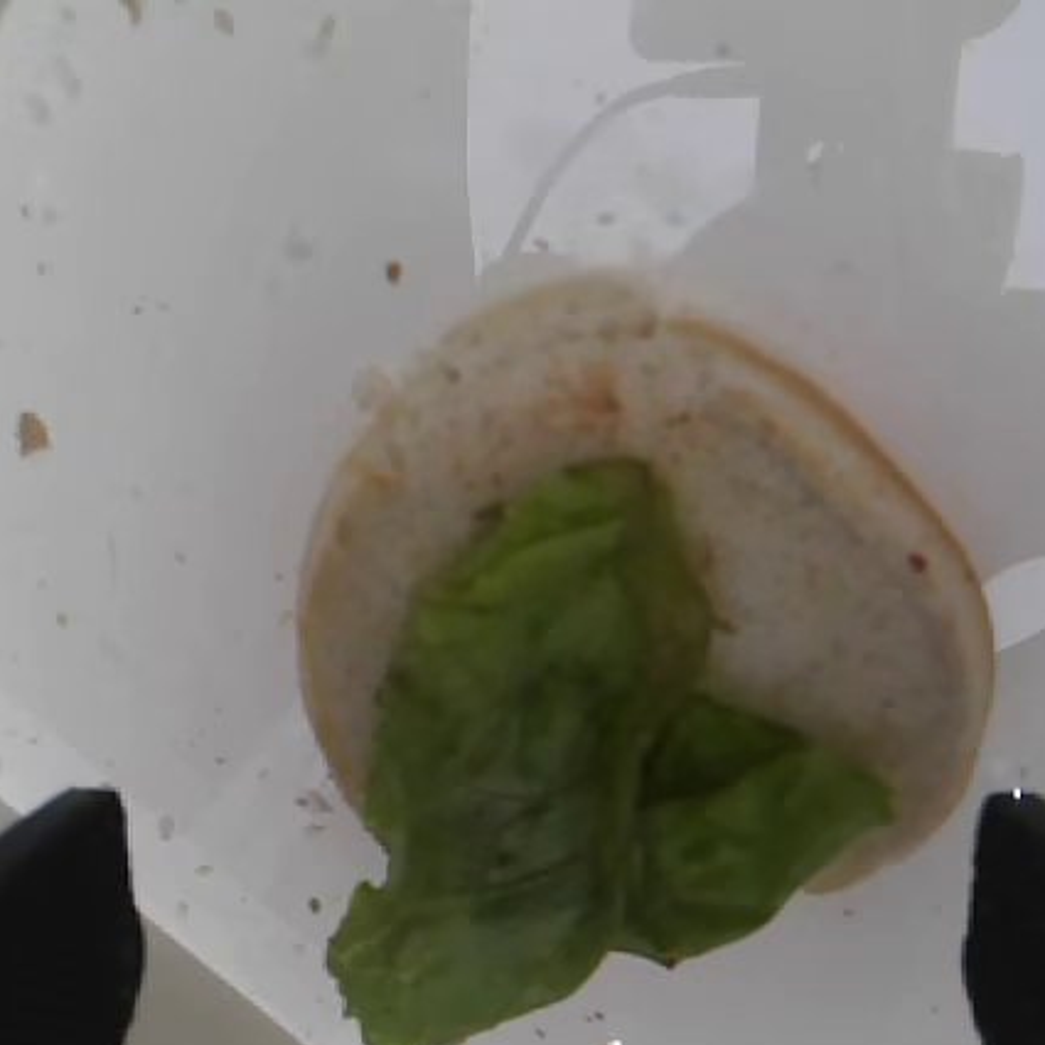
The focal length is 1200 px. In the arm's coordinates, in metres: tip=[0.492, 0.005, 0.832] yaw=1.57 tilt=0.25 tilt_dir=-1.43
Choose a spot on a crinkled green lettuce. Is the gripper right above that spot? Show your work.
Crinkled green lettuce: pixel (544, 741)
Going straight down, the gripper lands at: (607, 743)
Gap right in the image ≈ -0.008 m
Gap up in the image ≈ 0.000 m
Image right, in the arm's axes = (cos(yaw), sin(yaw)) = (cos(1.57), sin(1.57)) = (0.001, 1.000)
Image up, in the arm's axes = (-sin(yaw), cos(yaw)) = (-1.000, 0.001)
Move = gap right · image right + gap up · image up = -0.008 · (0.001, 1.000) + 0.000 · (-1.000, 0.001) = (0.000, -0.008) m
Target = tip + move = (0.492, 0.005) + (0.000, -0.008) = (0.492, -0.003) m
Distance to move = √(0.000² + (-0.008)²) = 0.008 m
Lined up (within 0.02 m)? 0.008 < 0.02, so yes
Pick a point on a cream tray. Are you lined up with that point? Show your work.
Cream tray: pixel (134, 296)
Going straight down, the gripper lands at: (607, 743)
Gap right in the image ≈ -0.069 m
Gap up in the image ≈ 0.044 m
Image right, in the arm's axes = (cos(yaw), sin(yaw)) = (cos(1.57), sin(1.57)) = (0.001, 1.000)
Image up, in the arm's axes = (-sin(yaw), cos(yaw)) = (-1.000, 0.001)
Move = gap right · image right + gap up · image up = -0.069 · (0.001, 1.000) + 0.044 · (-1.000, 0.001) = (-0.044, -0.069) m
Target = tip + move = (0.492, 0.005) + (-0.044, -0.069) = (0.448, -0.064) m
Distance to move = √((-0.044)² + (-0.069)²) = 0.082 m
Lined up (within 0.02 m)? 0.082 ≥ 0.02, so no
